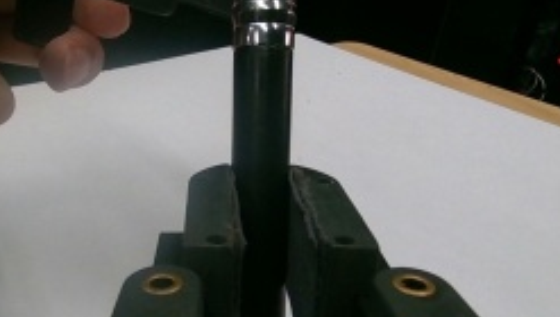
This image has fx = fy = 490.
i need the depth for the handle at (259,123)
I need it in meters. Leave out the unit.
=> 0.09
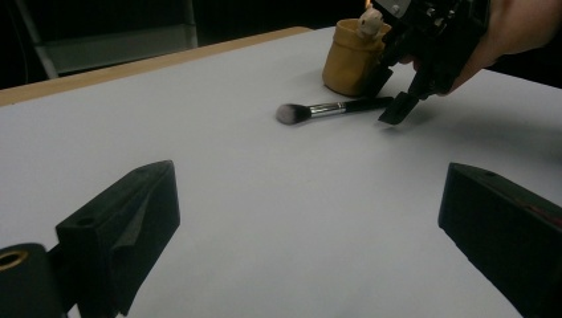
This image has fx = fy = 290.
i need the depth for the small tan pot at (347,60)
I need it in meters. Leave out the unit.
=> 0.35
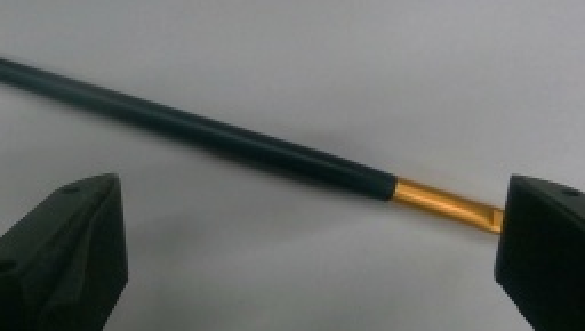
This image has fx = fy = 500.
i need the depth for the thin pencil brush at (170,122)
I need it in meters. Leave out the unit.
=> 0.12
